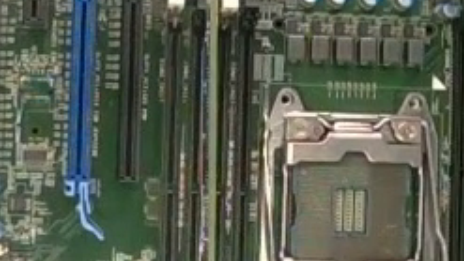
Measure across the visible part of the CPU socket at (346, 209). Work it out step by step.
True size ≈ 7.7 cm
Endpoints: (261, 209), (438, 211)
Size in the image = √((438 − 261)² + (211 − 209)²) = 177 px
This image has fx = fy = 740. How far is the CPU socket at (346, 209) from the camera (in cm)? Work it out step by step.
Depth = focal length × true size ÷ size in the image = 740 × 7.7 ÷ 177 = 32.2 cm
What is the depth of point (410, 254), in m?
0.316
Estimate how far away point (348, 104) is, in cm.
31.9
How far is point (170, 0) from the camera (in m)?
0.301
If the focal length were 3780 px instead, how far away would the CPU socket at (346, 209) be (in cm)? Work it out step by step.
Depth = focal length × true size ÷ size in the image = 3780 × 7.7 ÷ 177 = 164.4 cm
